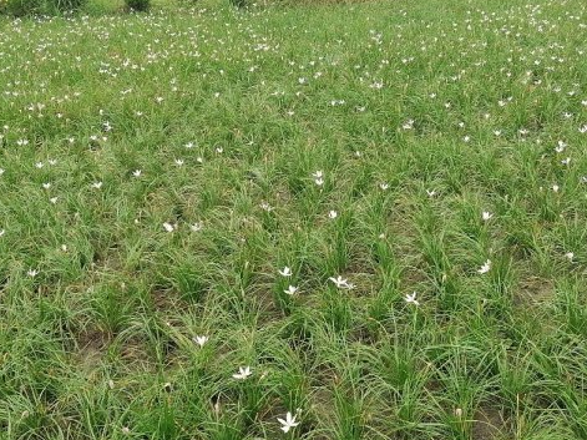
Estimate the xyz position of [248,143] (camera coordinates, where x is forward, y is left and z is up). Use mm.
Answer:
(6644, 507, 844)

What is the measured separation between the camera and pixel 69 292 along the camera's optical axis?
409cm

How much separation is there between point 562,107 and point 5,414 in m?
6.80

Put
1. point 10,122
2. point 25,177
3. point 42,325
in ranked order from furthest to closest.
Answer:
1. point 10,122
2. point 25,177
3. point 42,325

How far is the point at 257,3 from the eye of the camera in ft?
67.2

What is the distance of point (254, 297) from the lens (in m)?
4.01

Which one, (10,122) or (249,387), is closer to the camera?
(249,387)

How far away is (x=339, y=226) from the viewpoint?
15.0 ft

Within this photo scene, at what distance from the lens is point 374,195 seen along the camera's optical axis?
16.5ft

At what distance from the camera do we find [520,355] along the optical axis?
10.6 ft

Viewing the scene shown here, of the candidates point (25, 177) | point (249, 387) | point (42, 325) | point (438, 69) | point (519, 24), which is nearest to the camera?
point (249, 387)

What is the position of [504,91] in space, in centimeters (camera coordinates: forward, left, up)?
(793, -279, 169)

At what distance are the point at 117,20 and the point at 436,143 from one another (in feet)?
45.9

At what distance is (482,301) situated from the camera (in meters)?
3.61

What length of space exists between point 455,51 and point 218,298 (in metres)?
7.92

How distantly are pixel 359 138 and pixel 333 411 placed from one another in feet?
13.4

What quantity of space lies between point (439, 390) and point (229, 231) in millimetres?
2228

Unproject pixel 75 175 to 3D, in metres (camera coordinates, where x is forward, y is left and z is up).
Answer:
(6.06, 2.25, 0.45)

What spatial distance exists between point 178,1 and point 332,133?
54.2 ft

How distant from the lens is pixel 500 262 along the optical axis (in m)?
3.96

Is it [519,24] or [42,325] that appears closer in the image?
[42,325]

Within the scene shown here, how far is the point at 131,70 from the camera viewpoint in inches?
398

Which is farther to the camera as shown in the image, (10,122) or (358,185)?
(10,122)
